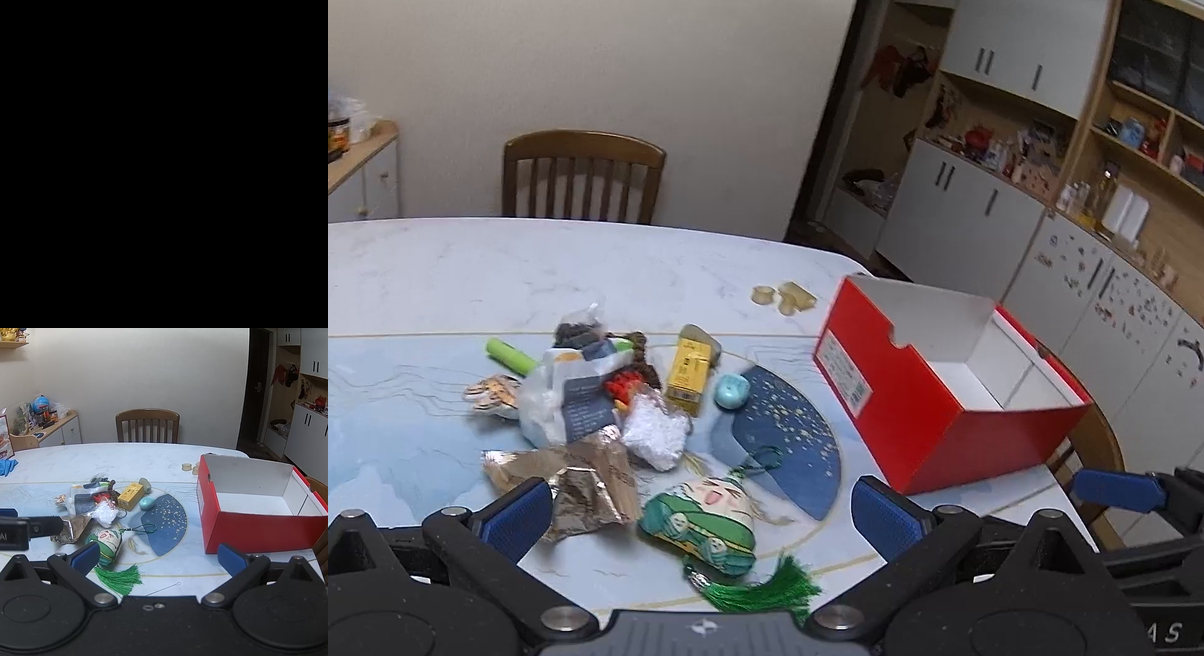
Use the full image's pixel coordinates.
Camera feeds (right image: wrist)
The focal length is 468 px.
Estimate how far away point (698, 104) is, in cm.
120.6
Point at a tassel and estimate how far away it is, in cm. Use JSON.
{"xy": [764, 589], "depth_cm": 28.1}
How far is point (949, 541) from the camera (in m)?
0.081
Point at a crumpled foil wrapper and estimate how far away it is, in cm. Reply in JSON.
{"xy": [578, 480], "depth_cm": 27.7}
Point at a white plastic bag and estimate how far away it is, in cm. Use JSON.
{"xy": [564, 399], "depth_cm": 32.3}
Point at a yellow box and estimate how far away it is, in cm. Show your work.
Position in the image: (688, 372)
Edges: (670, 371), (706, 382)
Span in the image = √((706 − 670)² + (382 − 371)²) = 38 px
Actual span ≈ 3.3 cm
Depth = focal length × actual span ÷ span in the image = 468 × 3.3 ÷ 38 = 40.6 cm
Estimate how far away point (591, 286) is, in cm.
54.3
